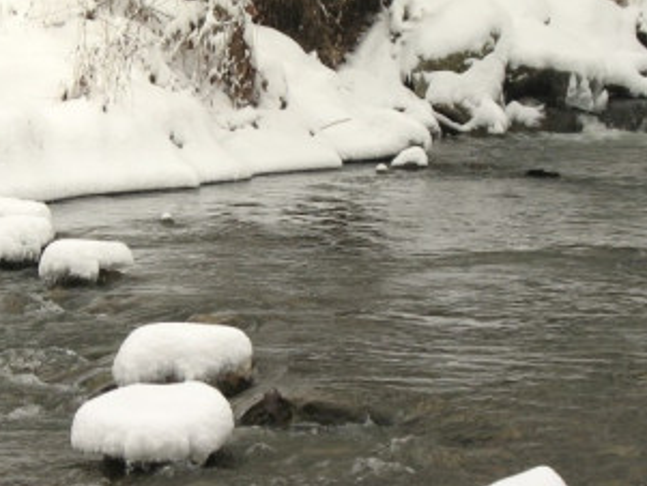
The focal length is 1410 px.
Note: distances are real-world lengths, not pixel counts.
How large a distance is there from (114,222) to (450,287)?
3055 millimetres

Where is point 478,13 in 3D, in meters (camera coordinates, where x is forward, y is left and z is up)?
(16.31, -1.77, 2.63)

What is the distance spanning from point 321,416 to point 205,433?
0.75 metres

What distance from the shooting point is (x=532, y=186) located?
490 inches

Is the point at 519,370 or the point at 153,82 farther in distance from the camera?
the point at 153,82

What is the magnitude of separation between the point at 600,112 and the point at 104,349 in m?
10.3

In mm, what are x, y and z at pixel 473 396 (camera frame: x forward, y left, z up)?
(6730, -711, -729)

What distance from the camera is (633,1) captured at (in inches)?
753

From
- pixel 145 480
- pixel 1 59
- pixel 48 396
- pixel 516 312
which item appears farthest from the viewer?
pixel 1 59

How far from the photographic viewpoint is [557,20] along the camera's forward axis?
1774 centimetres

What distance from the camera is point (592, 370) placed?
23.6 ft

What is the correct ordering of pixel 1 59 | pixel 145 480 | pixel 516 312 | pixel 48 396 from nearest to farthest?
1. pixel 145 480
2. pixel 48 396
3. pixel 516 312
4. pixel 1 59

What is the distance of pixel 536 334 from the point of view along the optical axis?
784 centimetres

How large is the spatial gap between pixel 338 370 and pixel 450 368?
564 millimetres

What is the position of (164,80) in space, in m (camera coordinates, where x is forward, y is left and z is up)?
(13.29, 1.51, 1.54)

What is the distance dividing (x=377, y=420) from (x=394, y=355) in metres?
1.02

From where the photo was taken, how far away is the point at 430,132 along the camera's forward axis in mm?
15225

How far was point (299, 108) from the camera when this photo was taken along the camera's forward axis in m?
14.3

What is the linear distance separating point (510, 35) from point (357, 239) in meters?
6.85

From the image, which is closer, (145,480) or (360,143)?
(145,480)

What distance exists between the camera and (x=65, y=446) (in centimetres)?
609

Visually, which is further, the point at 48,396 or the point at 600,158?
the point at 600,158

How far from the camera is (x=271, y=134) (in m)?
13.8
